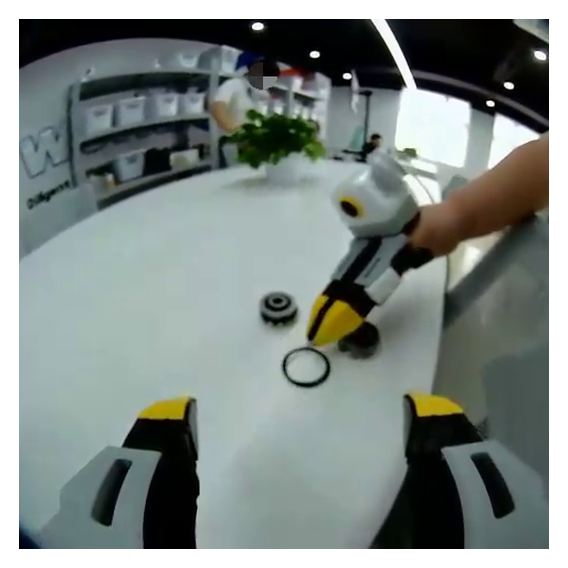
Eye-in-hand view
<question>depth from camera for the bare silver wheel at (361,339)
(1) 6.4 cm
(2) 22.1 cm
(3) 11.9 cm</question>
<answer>2</answer>
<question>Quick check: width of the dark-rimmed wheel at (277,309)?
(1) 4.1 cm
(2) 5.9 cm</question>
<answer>1</answer>
